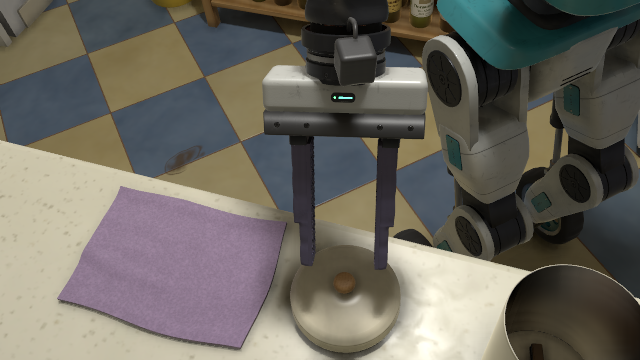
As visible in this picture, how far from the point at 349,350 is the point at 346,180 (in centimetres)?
123.1

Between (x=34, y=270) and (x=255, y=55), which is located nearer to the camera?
(x=34, y=270)

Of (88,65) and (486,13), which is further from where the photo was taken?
(88,65)

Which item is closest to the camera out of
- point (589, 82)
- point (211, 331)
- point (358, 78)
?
point (358, 78)

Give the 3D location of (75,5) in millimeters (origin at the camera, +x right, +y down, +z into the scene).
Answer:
(-975, -696, 2389)

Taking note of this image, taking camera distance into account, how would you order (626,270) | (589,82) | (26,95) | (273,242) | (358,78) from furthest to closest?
(26,95), (626,270), (589,82), (273,242), (358,78)

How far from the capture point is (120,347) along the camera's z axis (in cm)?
59.6

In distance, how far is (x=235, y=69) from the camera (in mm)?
2109

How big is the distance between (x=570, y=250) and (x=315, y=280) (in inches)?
47.92

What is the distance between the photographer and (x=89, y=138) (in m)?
1.961

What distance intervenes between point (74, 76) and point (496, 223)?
1646mm

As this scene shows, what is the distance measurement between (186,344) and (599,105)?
845 millimetres

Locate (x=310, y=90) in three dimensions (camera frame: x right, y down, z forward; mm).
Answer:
(-7, -70, 467)

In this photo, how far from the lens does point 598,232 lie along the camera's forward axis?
1.633 metres

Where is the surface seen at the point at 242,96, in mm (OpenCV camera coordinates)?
(-262, -283, 2028)

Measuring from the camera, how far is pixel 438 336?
1.906 feet

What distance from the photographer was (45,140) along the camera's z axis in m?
1.969

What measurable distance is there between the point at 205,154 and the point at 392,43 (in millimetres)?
780

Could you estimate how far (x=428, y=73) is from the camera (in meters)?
1.027

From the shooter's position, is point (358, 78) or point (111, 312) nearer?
point (358, 78)

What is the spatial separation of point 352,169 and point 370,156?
0.242 ft

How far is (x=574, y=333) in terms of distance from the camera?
1.787 feet

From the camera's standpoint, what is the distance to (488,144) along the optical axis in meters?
1.008
